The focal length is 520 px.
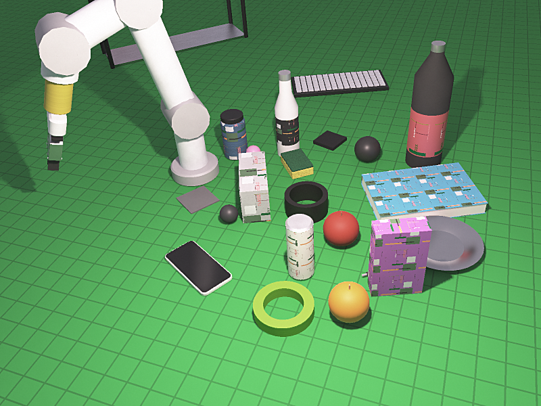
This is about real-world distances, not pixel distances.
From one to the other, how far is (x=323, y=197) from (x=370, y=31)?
1.15m

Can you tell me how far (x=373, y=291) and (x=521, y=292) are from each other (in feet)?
0.91

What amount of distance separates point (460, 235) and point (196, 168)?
0.65m

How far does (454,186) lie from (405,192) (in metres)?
0.12

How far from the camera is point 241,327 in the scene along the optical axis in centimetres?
96.4

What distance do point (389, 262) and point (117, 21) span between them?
70.5 cm

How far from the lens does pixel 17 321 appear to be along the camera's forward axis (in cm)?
101.3

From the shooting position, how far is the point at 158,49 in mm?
1115

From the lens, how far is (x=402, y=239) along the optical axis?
2.994 ft

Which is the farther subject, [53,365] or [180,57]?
[180,57]

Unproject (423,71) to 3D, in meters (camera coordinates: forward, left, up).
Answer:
(1.180, -0.345, 0.296)

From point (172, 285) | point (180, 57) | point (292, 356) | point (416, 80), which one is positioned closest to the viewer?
point (292, 356)

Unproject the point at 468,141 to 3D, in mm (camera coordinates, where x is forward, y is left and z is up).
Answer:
(1405, -532, 166)

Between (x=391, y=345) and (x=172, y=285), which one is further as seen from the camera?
(x=172, y=285)

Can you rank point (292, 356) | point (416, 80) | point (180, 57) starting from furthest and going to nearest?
1. point (180, 57)
2. point (416, 80)
3. point (292, 356)

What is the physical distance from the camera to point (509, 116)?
4.888 feet

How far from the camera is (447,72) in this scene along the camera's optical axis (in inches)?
46.02

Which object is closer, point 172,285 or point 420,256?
point 420,256

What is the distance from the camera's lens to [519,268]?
1.03 m

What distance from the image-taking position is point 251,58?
1.94m

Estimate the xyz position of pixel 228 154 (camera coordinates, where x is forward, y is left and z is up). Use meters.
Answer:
(1.395, 0.111, 0.129)

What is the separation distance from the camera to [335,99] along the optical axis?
1.64m

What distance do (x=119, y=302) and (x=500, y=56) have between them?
4.960ft
